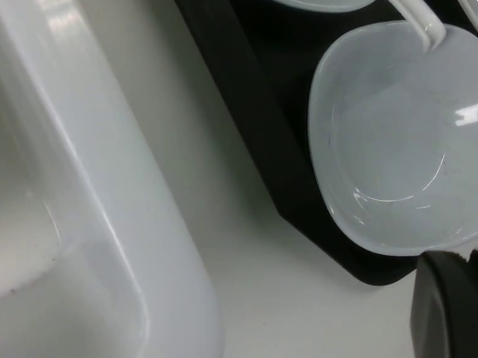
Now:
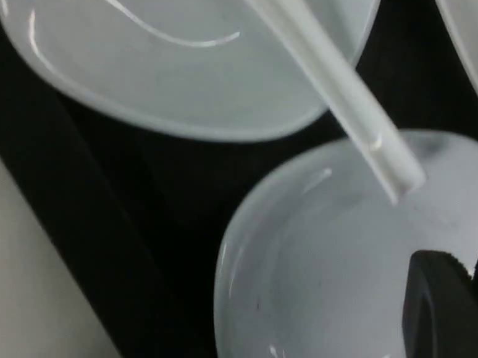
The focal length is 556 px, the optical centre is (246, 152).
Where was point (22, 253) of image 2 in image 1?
[163, 96]
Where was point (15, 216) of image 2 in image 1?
[160, 70]
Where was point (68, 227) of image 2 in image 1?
[215, 48]
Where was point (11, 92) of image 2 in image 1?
out of view
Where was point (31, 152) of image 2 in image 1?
out of view
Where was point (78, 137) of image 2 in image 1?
out of view
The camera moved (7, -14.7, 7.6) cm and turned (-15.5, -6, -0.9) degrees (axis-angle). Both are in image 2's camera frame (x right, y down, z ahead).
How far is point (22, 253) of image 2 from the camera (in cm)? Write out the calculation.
Same point in image 1: (163, 96)
Lens distortion: small
Without the rotation = (163, 96) rotated by (15.5, 6, 0.9) degrees = (221, -64)
Disparity in y = -64 - 253 = -317 px
Pixels from centre = -64 - 152 = -216 px
Depth = (focal length * move down - pixels from centre * move ahead) / disparity = (556 * (-14.7) - (-216) * 7.6) / (-317) = (-8173.2 - (-1641.6)) / (-317) = -6531.6 / (-317) = 20.6 cm
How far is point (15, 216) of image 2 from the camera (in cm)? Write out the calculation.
Same point in image 1: (160, 70)
Lens distortion: small
Without the rotation = (160, 70) rotated by (15.5, 6, 0.9) degrees = (217, -94)
Disparity in y = -94 - 216 = -310 px
Pixels from centre = -94 - 152 = -246 px
Depth = (focal length * move down - pixels from centre * move ahead) / disparity = (556 * (-14.7) - (-246) * 7.6) / (-310) = (-8173.2 - (-1869.6)) / (-310) = -6303.6 / (-310) = 20.3 cm
